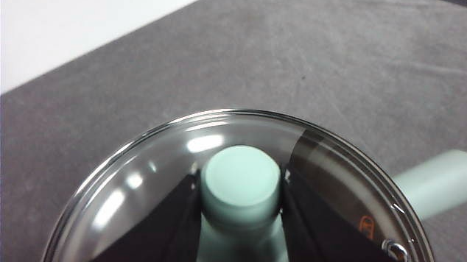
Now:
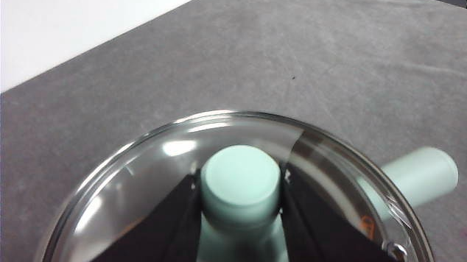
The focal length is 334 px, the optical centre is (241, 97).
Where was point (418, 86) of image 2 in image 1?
[429, 87]
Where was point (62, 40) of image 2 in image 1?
[68, 39]
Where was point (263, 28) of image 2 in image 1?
[270, 28]
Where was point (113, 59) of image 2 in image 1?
[120, 59]
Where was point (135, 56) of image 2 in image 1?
[142, 55]
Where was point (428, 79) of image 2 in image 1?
[439, 80]
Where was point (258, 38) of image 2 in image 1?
[265, 38]
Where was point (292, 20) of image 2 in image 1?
[299, 21]
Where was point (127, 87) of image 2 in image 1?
[135, 86]
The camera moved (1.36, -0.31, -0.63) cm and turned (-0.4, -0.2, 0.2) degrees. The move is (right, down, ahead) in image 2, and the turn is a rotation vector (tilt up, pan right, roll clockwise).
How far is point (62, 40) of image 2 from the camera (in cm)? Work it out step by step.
Match in image 1: (68, 39)
Lens distortion: small
With the camera's turn undone = (68, 39) rotated by (0.4, 0.2, -0.2) degrees = (69, 37)
Disparity in x = 69 - 62 = 7 px, too small to triangulate
Depth ≈ 48.8 cm
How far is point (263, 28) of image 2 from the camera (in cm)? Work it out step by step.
Match in image 1: (270, 28)
Lens distortion: small
With the camera's turn undone = (270, 28) rotated by (0.4, 0.2, -0.2) degrees = (271, 25)
Disparity in x = 271 - 263 = 8 px, too small to triangulate
Depth ≈ 57.0 cm
